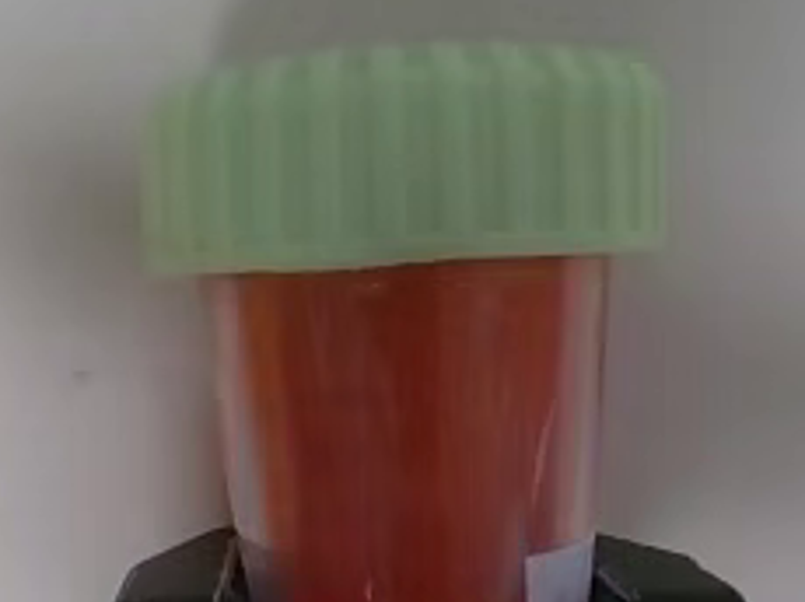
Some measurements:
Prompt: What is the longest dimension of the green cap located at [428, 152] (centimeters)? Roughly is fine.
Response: Looks like 3cm.

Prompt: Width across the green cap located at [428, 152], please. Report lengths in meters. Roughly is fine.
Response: Probably around 0.01m.

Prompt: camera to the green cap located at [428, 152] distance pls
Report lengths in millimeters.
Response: 75mm from the camera.

